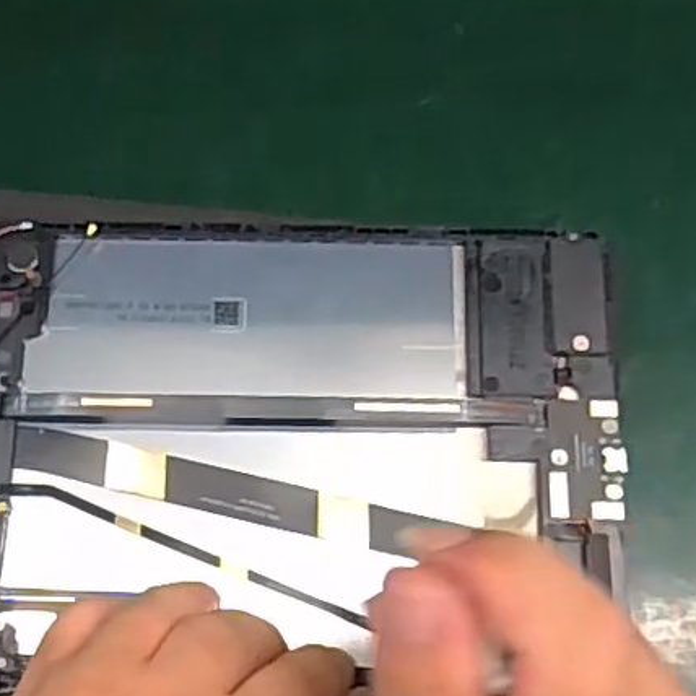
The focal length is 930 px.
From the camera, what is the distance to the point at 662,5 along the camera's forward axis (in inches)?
15.12

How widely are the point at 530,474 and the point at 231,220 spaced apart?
0.12 m

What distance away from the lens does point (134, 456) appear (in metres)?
0.27

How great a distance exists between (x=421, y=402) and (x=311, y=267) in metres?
0.06

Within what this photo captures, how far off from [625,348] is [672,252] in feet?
0.13

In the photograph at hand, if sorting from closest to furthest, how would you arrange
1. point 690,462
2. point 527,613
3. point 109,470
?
point 527,613, point 109,470, point 690,462

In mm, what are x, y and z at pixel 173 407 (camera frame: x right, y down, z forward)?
(-54, 18, 282)

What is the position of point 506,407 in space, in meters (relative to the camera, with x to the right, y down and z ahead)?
(0.047, 0.019, 0.289)

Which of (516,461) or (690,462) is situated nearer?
(516,461)

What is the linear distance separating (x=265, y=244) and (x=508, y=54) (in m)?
0.13

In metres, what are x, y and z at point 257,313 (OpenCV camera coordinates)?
(-0.029, -0.011, 0.295)

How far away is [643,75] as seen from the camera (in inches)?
14.59

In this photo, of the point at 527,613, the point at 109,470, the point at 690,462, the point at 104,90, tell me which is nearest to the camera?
the point at 527,613

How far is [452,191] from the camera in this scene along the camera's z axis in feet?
1.14

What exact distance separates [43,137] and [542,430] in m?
0.21

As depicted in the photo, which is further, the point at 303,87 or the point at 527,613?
the point at 303,87

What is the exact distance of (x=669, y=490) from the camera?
1.022 feet

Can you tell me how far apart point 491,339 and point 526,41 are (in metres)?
0.14

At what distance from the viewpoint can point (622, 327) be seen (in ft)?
1.09

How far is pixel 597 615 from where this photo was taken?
0.18m

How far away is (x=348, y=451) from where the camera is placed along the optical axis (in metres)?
0.28

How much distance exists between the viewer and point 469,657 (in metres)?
0.18

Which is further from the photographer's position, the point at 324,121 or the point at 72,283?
the point at 324,121
